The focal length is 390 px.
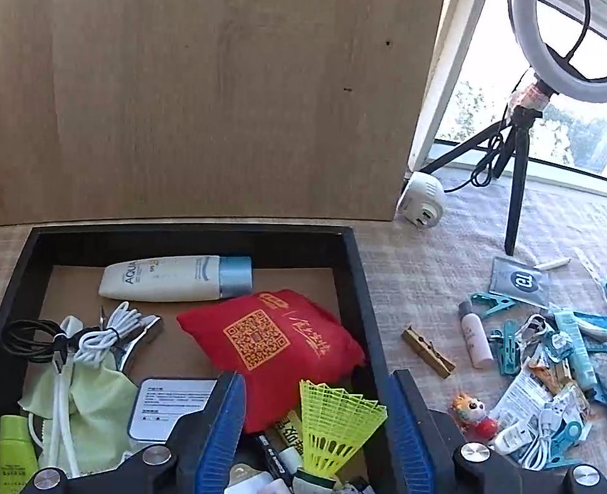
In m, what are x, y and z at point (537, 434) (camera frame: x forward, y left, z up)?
(0.277, -0.217, -0.170)

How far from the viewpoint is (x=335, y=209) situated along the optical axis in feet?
1.44

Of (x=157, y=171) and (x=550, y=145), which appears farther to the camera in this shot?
(x=550, y=145)

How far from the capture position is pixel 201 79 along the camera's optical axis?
13.04 inches

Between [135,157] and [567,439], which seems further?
[135,157]

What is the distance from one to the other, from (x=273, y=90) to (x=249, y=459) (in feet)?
1.04

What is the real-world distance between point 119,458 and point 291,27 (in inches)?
14.97

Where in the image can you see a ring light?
(591, 0)

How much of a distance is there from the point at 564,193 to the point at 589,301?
284 mm

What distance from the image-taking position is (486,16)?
1.420 ft

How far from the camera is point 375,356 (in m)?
0.28

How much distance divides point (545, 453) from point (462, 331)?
0.499 feet

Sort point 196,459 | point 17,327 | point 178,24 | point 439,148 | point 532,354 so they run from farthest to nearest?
point 439,148 → point 532,354 → point 178,24 → point 17,327 → point 196,459

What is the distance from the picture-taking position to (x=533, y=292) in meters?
0.39

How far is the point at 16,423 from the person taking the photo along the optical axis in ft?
0.67

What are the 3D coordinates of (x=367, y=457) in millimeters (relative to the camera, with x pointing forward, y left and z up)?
(254, -47, -156)

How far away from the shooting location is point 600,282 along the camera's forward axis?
17.93 inches

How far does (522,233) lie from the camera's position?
19.46 inches
